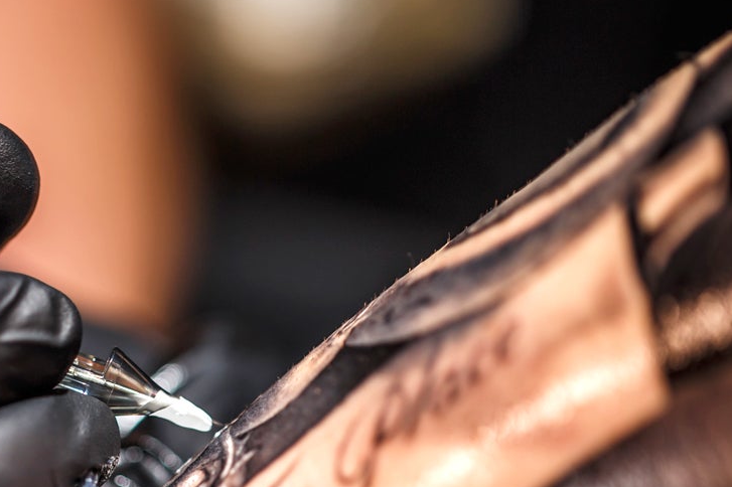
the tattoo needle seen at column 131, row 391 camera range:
7.1 inches
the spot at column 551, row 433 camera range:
5.4 inches
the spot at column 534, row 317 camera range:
5.6 inches
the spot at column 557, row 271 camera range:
5.6 inches
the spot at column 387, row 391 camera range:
6.0 inches
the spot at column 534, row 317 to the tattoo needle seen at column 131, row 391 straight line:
2.5 inches
